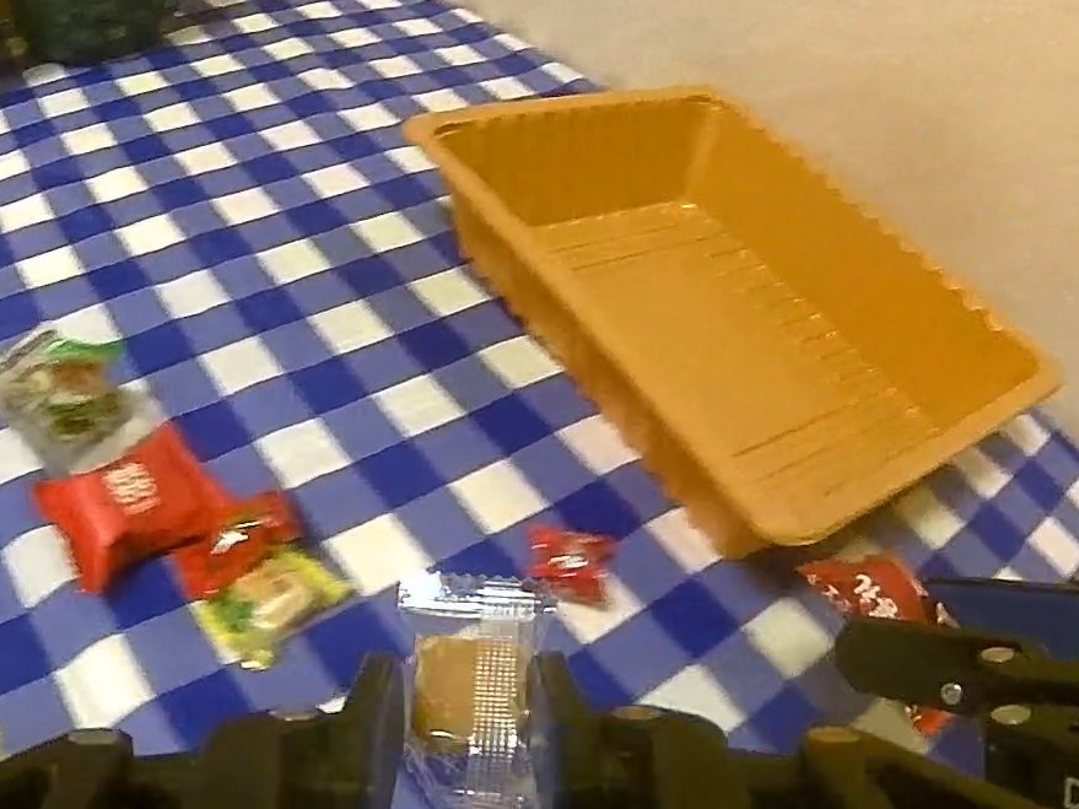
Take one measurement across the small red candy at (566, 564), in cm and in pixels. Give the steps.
Physical size ≈ 2.7 cm
Endpoints: (531, 557), (605, 572)
Size in pixels = √((605 - 531)² + (572 - 557)²) = 76 px
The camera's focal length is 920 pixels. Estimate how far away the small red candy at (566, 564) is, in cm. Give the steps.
Depth = focal length × physical size / size in pixels = 920 × 2.7 / 76 = 32.7 cm
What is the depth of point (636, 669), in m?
0.31
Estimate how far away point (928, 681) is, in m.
0.18
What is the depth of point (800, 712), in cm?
30.5
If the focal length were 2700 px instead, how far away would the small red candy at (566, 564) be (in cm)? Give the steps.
Depth = focal length × physical size / size in pixels = 2700 × 2.7 / 76 = 95.9 cm
